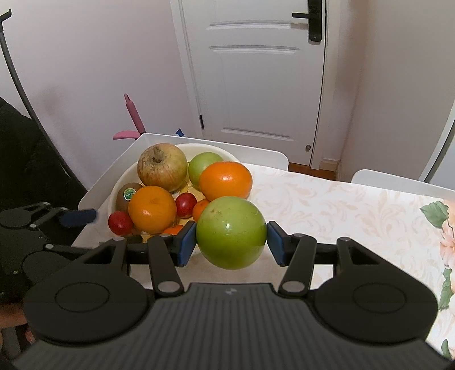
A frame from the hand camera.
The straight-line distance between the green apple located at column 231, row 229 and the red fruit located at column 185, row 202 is 151 millimeters.
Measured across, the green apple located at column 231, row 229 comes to 43 millimeters.
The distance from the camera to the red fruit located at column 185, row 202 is 257 millimeters.
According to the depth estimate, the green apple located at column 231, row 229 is 117 millimeters from the camera.
